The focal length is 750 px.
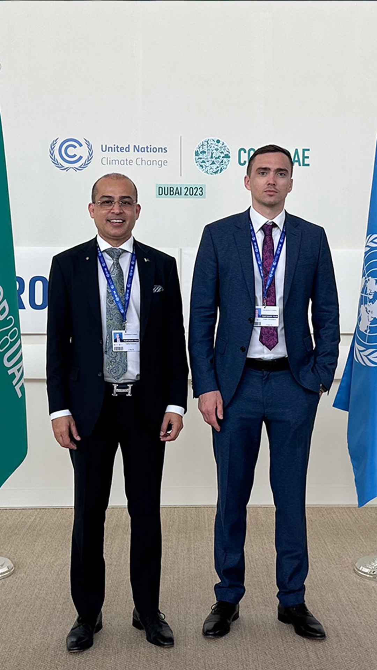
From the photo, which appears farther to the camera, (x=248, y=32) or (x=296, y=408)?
(x=248, y=32)

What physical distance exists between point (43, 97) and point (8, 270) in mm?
1712

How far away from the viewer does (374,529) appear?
4.25 m

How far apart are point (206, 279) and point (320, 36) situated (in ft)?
7.34

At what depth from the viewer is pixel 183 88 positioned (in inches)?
173

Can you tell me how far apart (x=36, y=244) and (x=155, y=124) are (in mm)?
991

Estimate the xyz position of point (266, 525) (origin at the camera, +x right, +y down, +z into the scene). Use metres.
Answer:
(0.44, 1.08, 4.27)

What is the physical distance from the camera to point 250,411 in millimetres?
2859

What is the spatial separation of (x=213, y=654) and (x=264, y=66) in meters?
3.19

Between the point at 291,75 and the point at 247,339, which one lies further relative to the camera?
the point at 291,75

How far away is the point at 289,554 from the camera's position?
9.52ft

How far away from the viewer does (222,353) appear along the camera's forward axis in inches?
114

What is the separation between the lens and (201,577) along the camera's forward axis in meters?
3.52

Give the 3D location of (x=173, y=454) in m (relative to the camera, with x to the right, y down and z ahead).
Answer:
(-0.09, 0.73, 4.60)

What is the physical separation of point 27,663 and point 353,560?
1.75 m

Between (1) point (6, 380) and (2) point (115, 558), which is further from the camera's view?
(2) point (115, 558)

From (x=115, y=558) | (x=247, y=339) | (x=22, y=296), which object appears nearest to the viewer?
(x=247, y=339)

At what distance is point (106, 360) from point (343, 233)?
7.48ft

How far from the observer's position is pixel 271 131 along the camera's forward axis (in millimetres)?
4438

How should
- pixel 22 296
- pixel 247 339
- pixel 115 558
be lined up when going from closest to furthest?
pixel 247 339
pixel 115 558
pixel 22 296

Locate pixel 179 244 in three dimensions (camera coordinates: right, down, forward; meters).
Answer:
(-0.05, -0.54, 4.48)

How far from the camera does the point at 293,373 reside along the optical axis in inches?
112

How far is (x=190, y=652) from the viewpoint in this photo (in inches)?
109
